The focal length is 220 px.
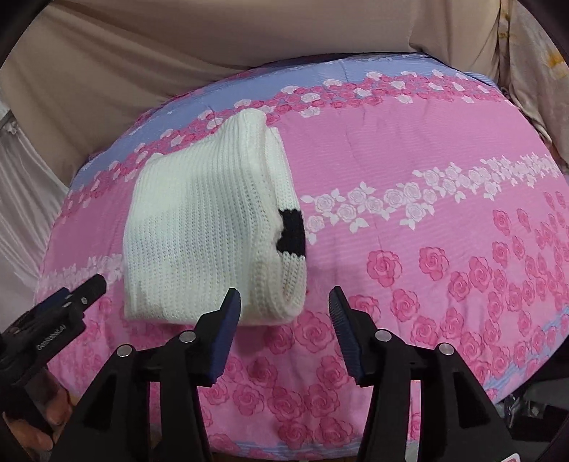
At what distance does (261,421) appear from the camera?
15.1 centimetres

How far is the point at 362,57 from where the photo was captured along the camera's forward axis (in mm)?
417

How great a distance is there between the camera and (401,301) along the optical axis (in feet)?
0.60

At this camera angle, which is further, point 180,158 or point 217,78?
point 217,78

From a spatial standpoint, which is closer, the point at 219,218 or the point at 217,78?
the point at 219,218

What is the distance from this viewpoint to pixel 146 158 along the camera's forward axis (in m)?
0.40

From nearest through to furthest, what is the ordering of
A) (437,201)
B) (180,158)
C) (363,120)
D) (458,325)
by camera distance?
(458,325) < (437,201) < (180,158) < (363,120)

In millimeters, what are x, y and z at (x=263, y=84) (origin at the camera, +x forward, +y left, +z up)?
(430, 46, 336)

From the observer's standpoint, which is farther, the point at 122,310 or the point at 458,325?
the point at 122,310

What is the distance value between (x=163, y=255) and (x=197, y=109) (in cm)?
40.7

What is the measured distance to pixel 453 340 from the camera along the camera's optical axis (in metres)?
0.15

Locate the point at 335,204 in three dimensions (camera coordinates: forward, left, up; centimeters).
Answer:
(24.6, -5.8, 3.0)

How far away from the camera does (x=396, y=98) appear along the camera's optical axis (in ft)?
1.05

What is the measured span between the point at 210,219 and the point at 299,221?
80 millimetres

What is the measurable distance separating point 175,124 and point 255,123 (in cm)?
33.2

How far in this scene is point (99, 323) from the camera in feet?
0.77

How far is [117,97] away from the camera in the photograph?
450 millimetres

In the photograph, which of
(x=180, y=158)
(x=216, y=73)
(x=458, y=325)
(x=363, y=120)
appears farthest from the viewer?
(x=216, y=73)

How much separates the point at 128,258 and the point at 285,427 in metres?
0.24

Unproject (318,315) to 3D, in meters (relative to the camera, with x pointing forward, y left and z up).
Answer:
(0.195, -0.032, -0.078)

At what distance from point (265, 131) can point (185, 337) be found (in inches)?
9.07

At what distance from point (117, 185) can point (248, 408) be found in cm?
48.6

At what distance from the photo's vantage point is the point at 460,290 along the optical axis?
0.553ft
